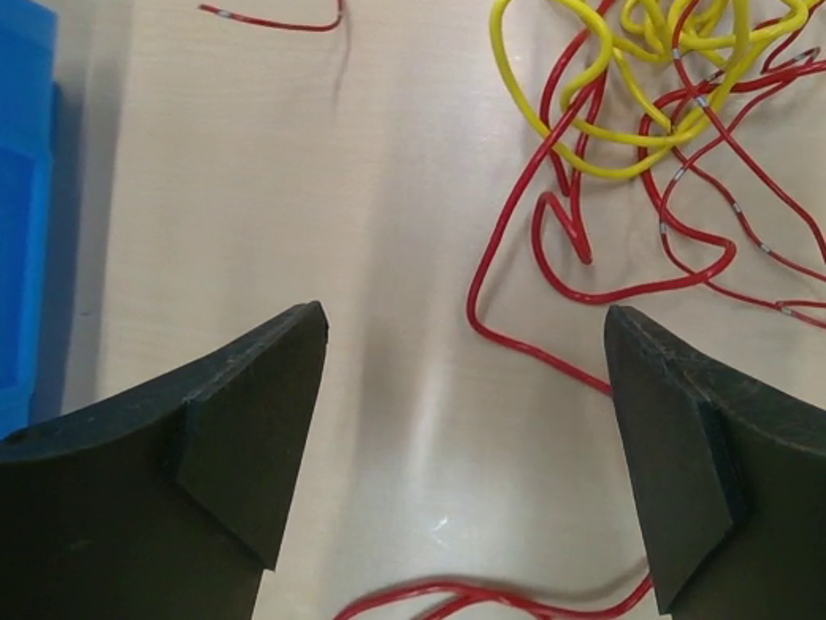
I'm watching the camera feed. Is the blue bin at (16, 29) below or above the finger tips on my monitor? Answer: Above
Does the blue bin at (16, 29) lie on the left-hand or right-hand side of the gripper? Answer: Left
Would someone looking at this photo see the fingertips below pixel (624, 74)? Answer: Yes
